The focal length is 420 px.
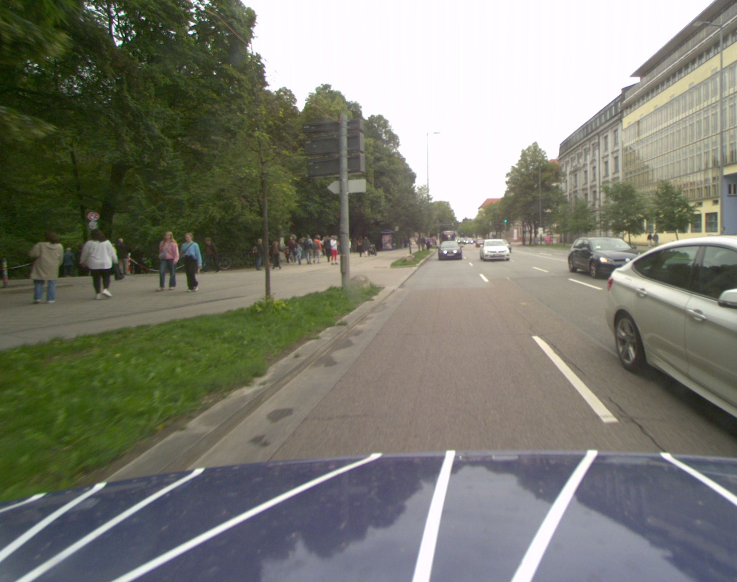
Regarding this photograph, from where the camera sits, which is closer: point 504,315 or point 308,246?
point 504,315

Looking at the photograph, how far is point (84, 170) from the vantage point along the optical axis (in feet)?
108

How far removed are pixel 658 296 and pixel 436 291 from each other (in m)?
9.85

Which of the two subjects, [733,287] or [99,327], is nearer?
[733,287]

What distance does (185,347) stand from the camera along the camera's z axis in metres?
6.57

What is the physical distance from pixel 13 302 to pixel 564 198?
74535 millimetres

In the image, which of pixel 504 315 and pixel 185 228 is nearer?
pixel 504 315

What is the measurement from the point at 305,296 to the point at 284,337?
564cm

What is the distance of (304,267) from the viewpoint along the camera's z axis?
25144 millimetres

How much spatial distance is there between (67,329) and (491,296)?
29.5ft

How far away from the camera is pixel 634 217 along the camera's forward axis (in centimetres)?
3450

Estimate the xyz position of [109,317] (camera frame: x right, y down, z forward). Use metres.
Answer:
(-5.10, 0.46, 9.95)

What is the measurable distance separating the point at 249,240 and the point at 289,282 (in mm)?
10954

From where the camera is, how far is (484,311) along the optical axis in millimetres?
9227

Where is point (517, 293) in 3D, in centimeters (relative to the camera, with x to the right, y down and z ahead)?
(434, 10, 1155)

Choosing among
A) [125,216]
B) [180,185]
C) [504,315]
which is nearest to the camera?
[504,315]

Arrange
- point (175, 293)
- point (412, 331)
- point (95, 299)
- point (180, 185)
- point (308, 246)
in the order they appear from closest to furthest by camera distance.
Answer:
point (412, 331)
point (95, 299)
point (175, 293)
point (308, 246)
point (180, 185)

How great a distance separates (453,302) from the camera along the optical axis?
34.9 feet

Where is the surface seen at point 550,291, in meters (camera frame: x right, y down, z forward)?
(5.41, 0.03, 11.66)

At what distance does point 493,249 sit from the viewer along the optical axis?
2685 cm

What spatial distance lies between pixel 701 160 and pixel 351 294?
43.2 metres

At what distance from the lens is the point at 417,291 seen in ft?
43.4

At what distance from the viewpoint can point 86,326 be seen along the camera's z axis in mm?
8976
